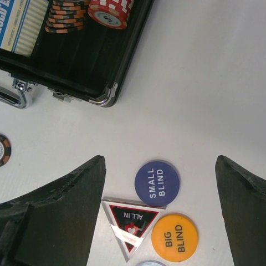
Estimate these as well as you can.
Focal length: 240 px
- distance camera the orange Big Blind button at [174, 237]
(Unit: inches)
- 9.6 inches or so.
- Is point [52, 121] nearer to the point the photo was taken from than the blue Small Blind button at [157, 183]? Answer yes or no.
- No.
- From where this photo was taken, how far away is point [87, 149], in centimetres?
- The depth is 27.6 centimetres.
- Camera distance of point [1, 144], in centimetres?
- Close to 30.4 centimetres.
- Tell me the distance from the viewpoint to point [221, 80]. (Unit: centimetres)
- I'd estimate 23.9 centimetres.
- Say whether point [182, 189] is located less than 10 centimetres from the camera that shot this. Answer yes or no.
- No.
